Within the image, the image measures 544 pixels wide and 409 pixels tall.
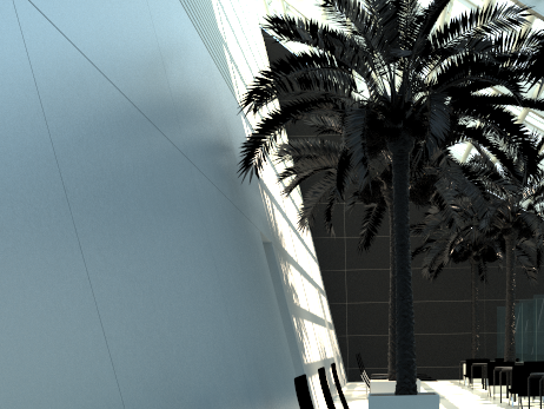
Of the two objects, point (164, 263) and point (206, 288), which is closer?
point (164, 263)

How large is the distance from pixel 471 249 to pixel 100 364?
31.4 meters

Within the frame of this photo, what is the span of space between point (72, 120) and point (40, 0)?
2.21ft

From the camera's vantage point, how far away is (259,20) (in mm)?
40369

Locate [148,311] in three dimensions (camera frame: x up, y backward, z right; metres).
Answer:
(-0.68, -6.77, -0.80)

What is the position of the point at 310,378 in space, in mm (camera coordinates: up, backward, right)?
(-3239, -19518, 694)

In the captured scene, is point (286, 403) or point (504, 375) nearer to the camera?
point (286, 403)

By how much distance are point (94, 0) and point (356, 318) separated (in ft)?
104

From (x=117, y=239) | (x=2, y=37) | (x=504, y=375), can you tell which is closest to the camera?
(x=2, y=37)

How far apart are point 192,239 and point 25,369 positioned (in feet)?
17.7

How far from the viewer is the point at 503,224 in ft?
90.8

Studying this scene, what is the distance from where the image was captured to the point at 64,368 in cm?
464

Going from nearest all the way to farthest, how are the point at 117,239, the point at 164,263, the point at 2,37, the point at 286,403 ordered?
the point at 2,37
the point at 117,239
the point at 164,263
the point at 286,403

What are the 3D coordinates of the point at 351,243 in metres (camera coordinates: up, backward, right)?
(-1.41, -39.52, 2.97)

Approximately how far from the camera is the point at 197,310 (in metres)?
8.68

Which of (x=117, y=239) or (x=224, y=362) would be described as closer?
(x=117, y=239)

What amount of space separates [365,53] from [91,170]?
31.6ft

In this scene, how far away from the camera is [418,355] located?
3872 centimetres

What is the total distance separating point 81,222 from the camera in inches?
227

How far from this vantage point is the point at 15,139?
5034mm

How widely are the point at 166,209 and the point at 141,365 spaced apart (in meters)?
2.63

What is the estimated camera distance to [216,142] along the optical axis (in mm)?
13876

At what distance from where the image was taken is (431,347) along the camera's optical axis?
38723 mm
